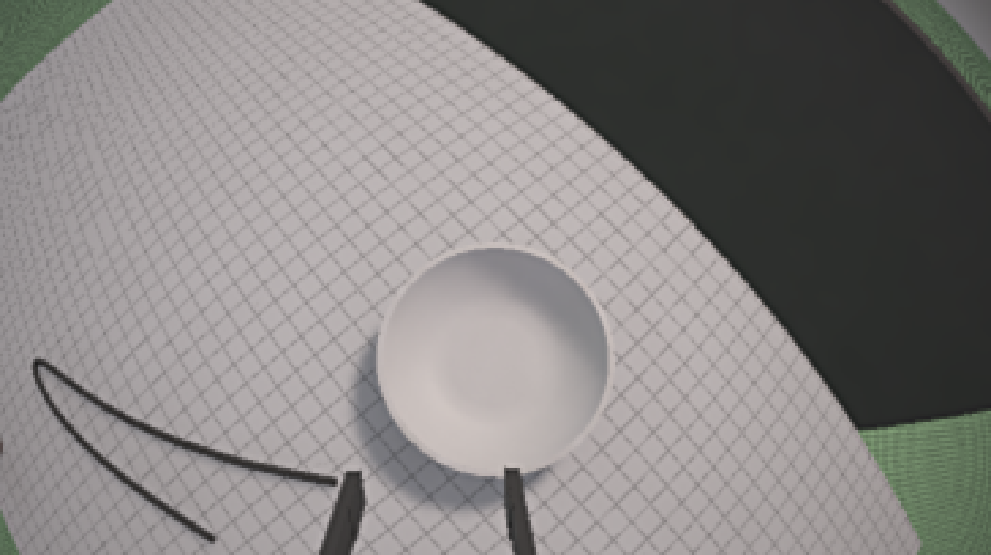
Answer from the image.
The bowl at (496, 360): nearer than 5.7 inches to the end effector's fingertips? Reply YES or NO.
YES.
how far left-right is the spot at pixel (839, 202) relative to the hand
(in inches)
Right 13.0 inches.
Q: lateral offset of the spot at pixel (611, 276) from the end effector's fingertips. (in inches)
Right 3.9 inches.
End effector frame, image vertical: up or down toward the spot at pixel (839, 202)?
Up.
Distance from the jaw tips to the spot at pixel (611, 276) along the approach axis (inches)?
Approximately 5.3 inches.
